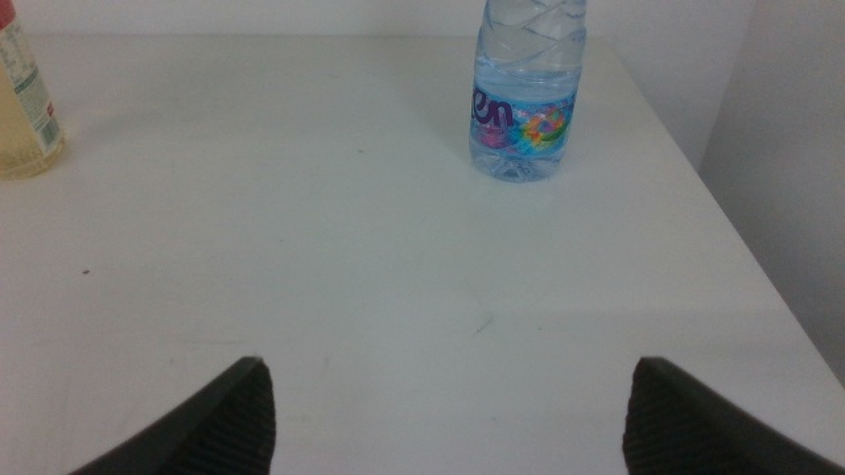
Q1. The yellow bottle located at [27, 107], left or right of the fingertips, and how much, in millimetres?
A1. For the yellow bottle located at [27, 107]: 255 mm to the left.

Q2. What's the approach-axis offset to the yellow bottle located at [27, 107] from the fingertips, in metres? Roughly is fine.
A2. 0.28 m from the fingertips.

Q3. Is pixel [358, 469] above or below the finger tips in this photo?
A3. In the photo, pixel [358, 469] is below the finger tips.

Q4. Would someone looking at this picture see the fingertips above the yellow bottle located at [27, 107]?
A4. No.

